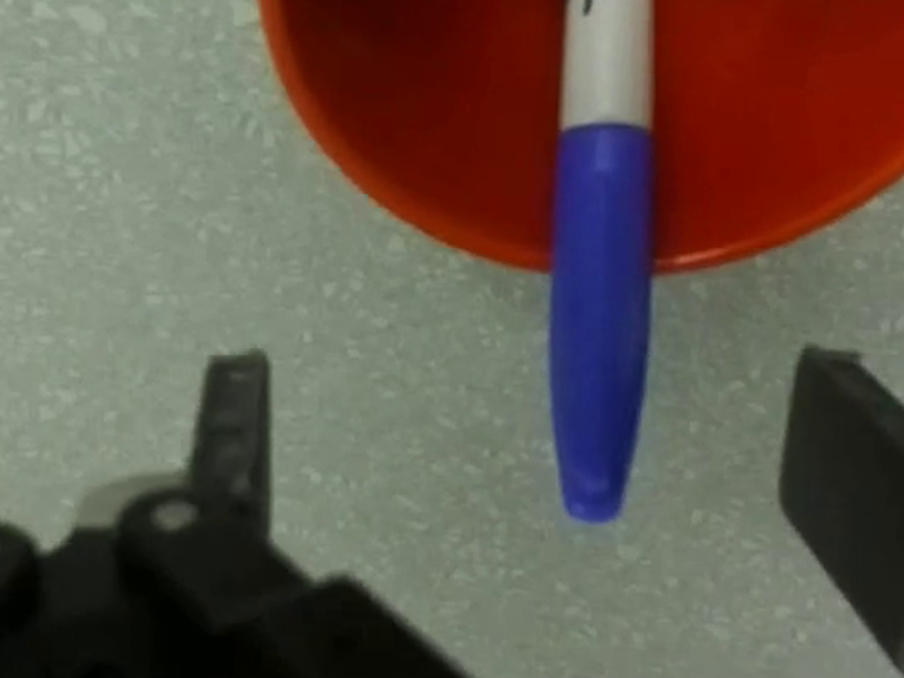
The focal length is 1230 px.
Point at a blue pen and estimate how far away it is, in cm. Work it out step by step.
Position in the image: (603, 146)
Edges: (562, 89), (649, 91)
Span in the image = sqrt((649 - 562)**2 + (91 - 89)**2) = 87 px
Real span ~ 1.1 cm
Depth = focal length * real span / span in the image = 1230 * 1.1 / 87 = 15.6 cm
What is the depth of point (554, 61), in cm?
19.9
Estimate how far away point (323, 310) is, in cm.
30.3
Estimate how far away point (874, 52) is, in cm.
16.4
